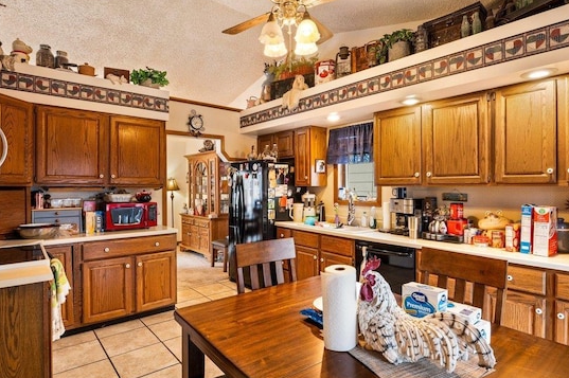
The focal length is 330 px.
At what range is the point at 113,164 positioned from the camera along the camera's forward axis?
3562 millimetres

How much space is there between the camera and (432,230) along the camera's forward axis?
3.15 meters

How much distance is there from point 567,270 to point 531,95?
4.24ft

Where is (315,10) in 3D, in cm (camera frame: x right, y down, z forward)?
(34, -196, 360)

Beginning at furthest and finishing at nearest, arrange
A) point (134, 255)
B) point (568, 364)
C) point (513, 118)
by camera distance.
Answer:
point (134, 255), point (513, 118), point (568, 364)

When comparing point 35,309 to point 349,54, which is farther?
point 349,54

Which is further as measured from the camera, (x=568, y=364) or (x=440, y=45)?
(x=440, y=45)

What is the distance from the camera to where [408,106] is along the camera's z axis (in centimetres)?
327

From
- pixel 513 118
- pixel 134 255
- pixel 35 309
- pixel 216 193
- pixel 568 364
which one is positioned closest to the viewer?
pixel 568 364

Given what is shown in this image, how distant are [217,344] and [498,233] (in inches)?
99.9

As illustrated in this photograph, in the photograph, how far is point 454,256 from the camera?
162 cm

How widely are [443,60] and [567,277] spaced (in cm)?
185

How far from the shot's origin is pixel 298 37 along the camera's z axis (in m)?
2.05

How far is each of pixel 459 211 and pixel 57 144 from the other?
156 inches

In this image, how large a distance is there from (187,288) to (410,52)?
394 cm

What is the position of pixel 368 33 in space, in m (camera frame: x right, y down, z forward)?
(1.00, -1.86, 3.92)

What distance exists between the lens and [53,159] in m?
3.23

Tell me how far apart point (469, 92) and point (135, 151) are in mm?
3425

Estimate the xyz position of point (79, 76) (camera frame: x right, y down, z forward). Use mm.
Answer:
(-2084, -1145, 3370)

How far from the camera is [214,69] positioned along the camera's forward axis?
5.14 metres

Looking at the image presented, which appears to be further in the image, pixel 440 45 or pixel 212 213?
pixel 212 213

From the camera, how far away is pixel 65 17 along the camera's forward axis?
12.3ft

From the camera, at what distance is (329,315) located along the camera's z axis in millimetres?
1116
